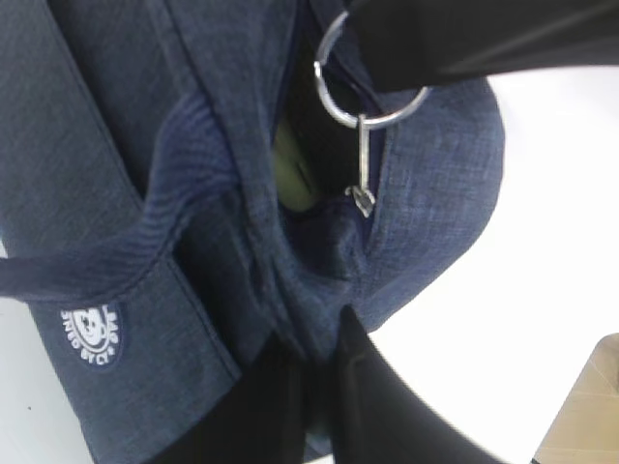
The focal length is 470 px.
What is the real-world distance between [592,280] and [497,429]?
6.58 inches

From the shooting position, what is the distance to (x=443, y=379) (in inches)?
12.28

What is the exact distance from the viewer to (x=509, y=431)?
0.316 meters

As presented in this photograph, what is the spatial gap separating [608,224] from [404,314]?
0.246 metres

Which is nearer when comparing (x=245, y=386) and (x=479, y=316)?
(x=245, y=386)

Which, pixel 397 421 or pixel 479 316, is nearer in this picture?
pixel 397 421

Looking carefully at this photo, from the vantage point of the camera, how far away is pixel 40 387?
0.736 ft

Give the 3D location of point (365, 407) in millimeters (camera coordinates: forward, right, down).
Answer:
(76, 9, 30)

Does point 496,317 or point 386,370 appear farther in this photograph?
point 496,317

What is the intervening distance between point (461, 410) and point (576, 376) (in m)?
0.111

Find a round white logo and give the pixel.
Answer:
(91, 333)

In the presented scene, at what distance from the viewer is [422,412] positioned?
0.246 feet

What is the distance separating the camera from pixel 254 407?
7.6cm

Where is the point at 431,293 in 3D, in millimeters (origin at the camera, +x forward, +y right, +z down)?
(335, 86, 54)

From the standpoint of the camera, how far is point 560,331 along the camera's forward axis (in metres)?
0.367

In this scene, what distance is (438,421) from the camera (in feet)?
0.239

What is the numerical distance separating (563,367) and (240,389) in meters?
0.347

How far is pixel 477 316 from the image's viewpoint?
0.342m
